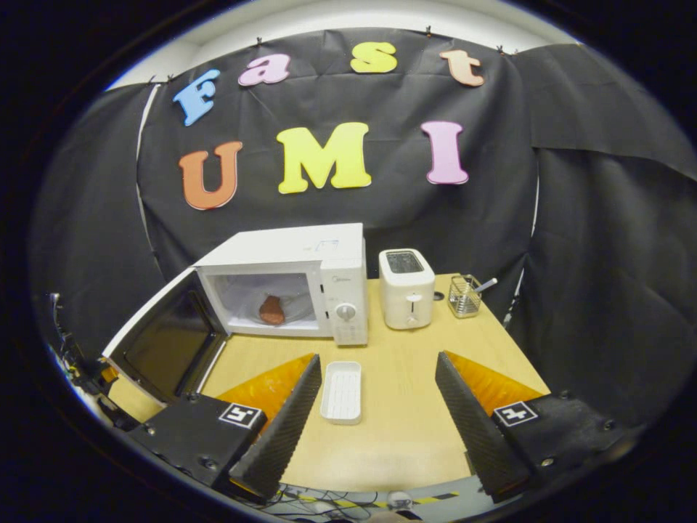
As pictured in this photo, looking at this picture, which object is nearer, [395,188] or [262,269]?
[262,269]

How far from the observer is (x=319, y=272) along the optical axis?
17.95 inches

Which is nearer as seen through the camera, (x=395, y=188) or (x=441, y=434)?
(x=441, y=434)

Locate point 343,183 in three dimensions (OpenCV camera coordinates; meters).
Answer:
(-0.025, -0.334, 0.837)

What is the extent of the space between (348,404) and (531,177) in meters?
1.103

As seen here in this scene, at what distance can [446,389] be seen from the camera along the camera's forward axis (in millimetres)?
107

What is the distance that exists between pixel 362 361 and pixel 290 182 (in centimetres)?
74.6

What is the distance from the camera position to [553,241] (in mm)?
648

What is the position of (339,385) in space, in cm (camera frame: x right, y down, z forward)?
(-2.3, 27.7, 40.2)

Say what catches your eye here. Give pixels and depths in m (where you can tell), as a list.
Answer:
- wire holder [464, 296]
- empty white tray [340, 392]: 0.384 m
- white microwave [308, 250]: 0.491 m
- white toaster [406, 298]: 0.522 m

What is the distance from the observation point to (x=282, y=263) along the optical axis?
452 mm

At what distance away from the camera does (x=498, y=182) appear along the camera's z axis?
2.455 feet

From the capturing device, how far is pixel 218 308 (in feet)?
1.722

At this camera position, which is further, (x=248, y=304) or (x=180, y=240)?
(x=180, y=240)

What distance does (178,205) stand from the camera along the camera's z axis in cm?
84.9

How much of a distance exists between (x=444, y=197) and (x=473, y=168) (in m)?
0.189

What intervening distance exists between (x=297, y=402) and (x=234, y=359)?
1.702 ft

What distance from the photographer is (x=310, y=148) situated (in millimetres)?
791
